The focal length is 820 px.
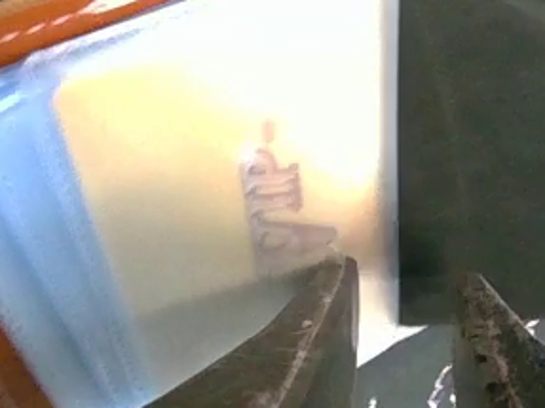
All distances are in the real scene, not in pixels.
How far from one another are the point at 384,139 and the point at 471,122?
15 millimetres

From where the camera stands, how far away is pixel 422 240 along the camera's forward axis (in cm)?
14.7

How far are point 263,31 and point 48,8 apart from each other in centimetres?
2.8

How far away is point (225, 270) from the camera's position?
0.426ft

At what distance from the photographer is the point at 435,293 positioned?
15.7 centimetres

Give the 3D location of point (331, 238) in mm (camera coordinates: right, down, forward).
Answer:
(10, 6, 138)

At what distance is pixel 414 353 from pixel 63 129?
0.393 ft

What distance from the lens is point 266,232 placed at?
0.427 ft

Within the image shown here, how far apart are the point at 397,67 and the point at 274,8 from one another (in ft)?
0.079

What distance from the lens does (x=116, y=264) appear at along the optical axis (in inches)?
4.69

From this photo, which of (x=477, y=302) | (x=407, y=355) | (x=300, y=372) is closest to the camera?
(x=300, y=372)

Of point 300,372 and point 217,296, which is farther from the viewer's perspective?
point 217,296

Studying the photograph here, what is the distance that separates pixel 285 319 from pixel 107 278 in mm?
26

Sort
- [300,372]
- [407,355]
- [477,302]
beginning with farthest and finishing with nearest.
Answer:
[407,355], [477,302], [300,372]

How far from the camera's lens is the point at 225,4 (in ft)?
0.351

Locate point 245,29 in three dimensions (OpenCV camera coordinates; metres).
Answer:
(-0.003, -0.023, 0.110)

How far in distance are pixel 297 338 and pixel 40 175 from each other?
3.7cm

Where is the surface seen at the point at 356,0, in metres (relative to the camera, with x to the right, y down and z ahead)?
(0.012, -0.029, 0.115)

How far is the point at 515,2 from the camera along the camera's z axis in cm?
11.9

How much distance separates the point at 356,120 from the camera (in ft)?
0.416

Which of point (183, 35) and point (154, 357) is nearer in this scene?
point (183, 35)

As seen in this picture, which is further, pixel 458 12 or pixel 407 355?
pixel 407 355

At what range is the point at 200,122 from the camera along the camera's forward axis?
0.374ft
